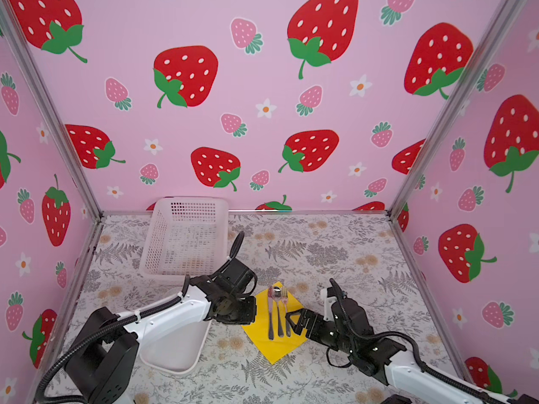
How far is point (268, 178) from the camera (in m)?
1.164
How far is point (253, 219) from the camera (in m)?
1.230
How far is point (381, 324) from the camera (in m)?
0.941
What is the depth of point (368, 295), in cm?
101.2
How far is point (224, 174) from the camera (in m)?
1.153
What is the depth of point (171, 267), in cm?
107.4
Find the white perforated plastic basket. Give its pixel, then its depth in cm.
(185, 235), 117.0 cm
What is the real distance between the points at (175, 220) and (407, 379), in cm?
89.3
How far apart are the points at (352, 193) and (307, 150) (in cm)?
29.2
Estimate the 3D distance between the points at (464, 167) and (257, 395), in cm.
88.7
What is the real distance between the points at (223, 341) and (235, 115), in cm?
69.5
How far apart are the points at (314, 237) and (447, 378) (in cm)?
70.2
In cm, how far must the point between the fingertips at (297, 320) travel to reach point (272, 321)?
10.7
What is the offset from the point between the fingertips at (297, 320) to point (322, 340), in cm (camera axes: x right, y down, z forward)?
3.6, 2.2, -10.7
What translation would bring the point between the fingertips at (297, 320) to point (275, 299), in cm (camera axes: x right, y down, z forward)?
-4.4, -3.7, 12.0
